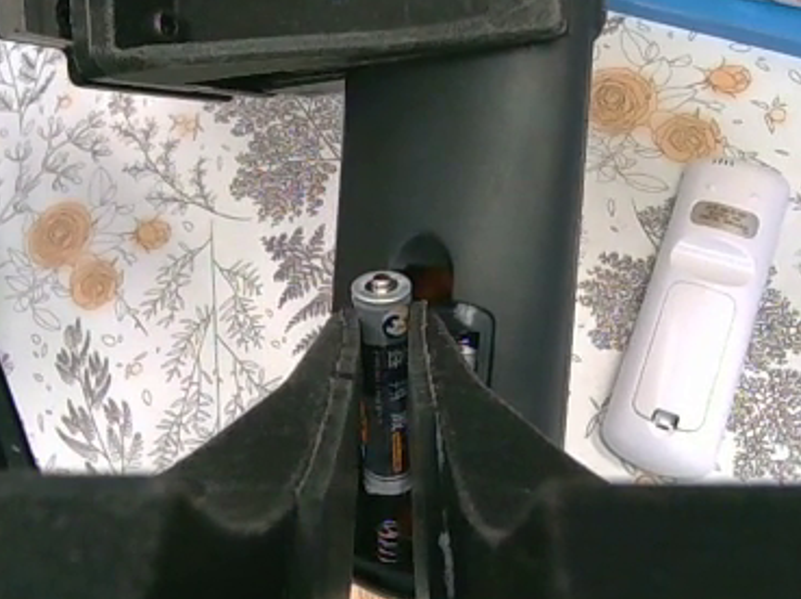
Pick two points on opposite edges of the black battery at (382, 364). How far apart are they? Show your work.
Actual size ≈ 3.8 cm
Endpoints: (382, 272), (382, 493)
Size in the image = 493 - 272 = 221 px
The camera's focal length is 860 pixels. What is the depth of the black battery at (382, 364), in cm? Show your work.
Distance from the camera = focal length · actual size / size in the image = 860 · 3.8 / 221 = 14.8 cm
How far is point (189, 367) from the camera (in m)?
0.413
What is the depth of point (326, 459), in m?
0.090
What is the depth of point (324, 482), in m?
0.085
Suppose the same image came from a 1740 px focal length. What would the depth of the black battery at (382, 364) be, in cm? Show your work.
Distance from the camera = focal length · actual size / size in the image = 1740 · 3.8 / 221 = 29.9 cm
